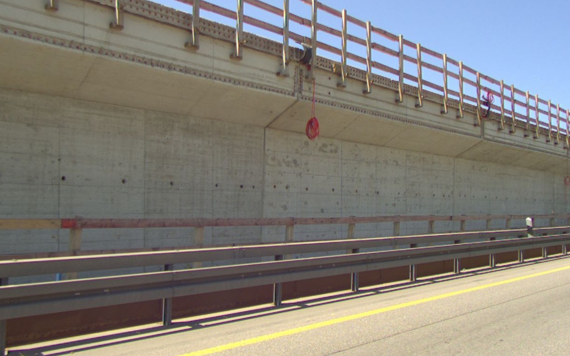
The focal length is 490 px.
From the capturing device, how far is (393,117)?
47.5 ft

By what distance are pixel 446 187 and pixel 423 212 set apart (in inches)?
73.6

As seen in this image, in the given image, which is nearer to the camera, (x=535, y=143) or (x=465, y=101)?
(x=465, y=101)

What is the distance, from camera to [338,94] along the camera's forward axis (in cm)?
1274

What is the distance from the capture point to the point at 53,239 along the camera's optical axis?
27.5ft

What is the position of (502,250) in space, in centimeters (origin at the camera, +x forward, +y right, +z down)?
(1277, 533, 173)

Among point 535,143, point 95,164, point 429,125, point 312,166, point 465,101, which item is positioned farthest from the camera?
point 535,143

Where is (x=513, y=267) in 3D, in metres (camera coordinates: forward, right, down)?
(12.80, 5.61, 2.15)

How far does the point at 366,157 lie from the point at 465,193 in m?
6.50

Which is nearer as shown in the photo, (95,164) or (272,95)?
(95,164)

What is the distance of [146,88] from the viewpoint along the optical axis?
9323 mm

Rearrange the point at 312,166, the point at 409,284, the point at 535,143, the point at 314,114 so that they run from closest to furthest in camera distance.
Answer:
the point at 409,284 → the point at 314,114 → the point at 312,166 → the point at 535,143

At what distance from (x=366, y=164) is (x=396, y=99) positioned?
6.59 feet

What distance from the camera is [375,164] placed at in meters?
15.6

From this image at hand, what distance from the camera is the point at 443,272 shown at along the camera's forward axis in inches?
492

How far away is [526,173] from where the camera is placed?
80.4ft

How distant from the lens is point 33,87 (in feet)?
26.7

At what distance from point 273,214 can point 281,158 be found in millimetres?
1393

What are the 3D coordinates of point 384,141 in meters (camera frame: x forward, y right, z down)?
(15.83, 3.05, -1.07)

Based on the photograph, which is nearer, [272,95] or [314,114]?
[272,95]

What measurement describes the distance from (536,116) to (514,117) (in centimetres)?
218

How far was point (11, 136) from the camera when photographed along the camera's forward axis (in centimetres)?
795

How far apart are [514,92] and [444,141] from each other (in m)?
5.23
